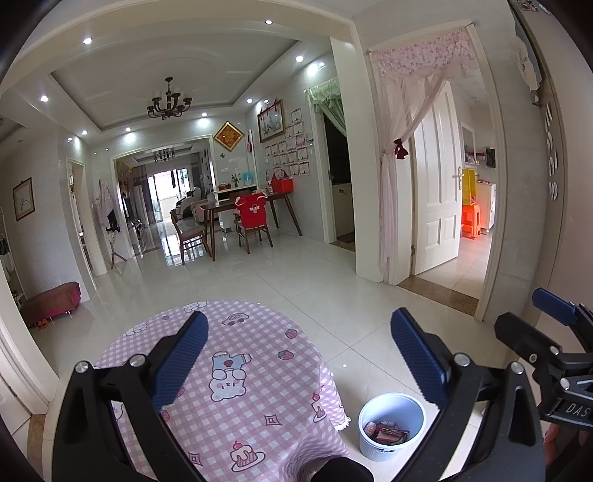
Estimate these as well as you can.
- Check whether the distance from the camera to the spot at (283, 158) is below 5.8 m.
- yep
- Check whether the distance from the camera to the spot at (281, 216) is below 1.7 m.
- nope
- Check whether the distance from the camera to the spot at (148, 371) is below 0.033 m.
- nope
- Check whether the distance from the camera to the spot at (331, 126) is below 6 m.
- yep
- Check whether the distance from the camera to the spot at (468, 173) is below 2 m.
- nope
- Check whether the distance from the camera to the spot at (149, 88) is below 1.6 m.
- nope
